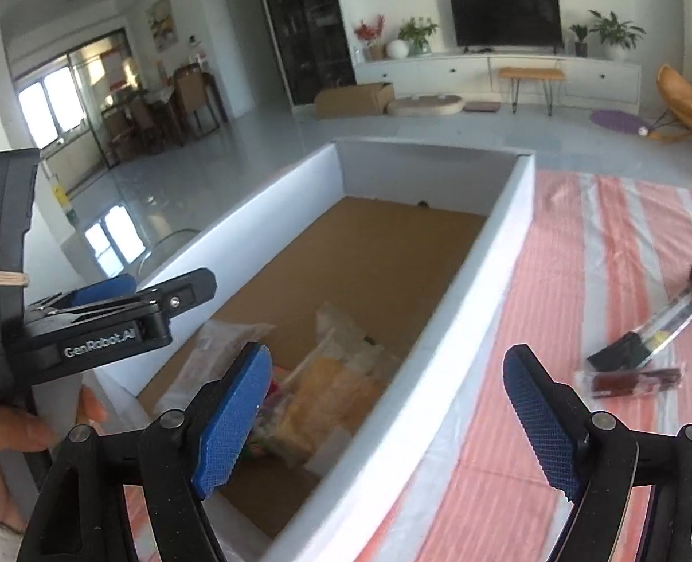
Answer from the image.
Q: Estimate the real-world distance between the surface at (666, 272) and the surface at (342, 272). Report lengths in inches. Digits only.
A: 15.0
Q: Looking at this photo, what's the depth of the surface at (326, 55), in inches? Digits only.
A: 109.1
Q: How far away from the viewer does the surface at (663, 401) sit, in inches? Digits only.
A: 7.4
